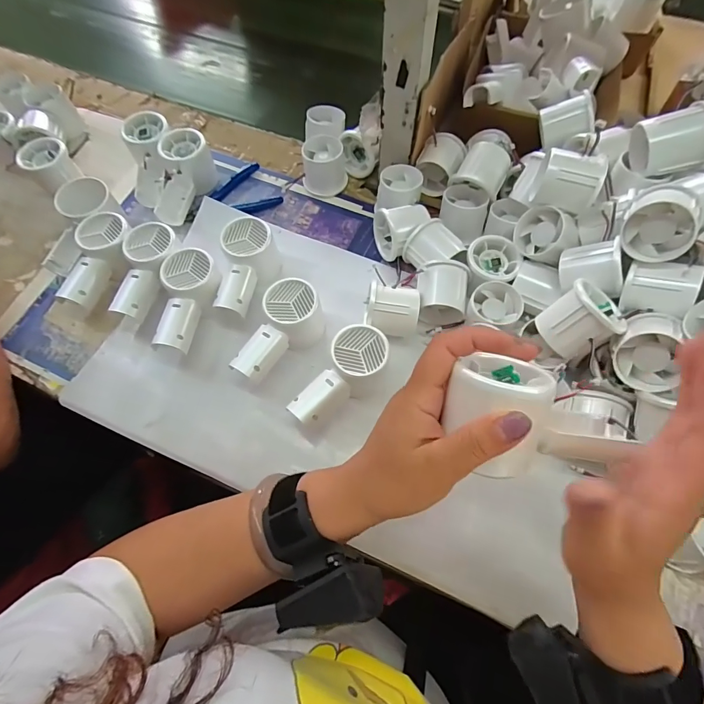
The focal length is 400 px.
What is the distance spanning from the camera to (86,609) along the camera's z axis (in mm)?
252

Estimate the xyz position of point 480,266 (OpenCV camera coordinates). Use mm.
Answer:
(136, -91, 427)

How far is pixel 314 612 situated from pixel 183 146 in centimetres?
52.1

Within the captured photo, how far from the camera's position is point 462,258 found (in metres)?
0.424

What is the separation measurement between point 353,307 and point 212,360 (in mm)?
165

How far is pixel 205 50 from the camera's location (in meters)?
0.691

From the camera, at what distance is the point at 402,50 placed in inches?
15.20

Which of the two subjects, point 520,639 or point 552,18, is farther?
point 552,18

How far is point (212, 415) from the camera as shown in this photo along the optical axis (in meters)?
0.403

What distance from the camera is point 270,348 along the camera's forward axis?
15.65 inches

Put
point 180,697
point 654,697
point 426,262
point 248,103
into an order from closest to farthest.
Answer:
1. point 180,697
2. point 654,697
3. point 426,262
4. point 248,103

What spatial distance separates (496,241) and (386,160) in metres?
0.177

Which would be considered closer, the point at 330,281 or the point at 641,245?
the point at 641,245

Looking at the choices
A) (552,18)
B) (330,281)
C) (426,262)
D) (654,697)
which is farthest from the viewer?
(552,18)

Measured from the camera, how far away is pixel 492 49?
0.588 meters

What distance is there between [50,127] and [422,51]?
496 mm

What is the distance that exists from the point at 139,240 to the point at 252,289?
13.9cm

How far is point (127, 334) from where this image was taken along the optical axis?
447mm

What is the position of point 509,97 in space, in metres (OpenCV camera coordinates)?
(0.202, -0.326, 0.517)

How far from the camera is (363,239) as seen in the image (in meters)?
0.496

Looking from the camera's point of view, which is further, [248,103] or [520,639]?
[248,103]

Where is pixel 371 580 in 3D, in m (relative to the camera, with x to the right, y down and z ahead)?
(0.012, 0.138, 0.243)

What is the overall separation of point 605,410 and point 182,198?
1.691 ft
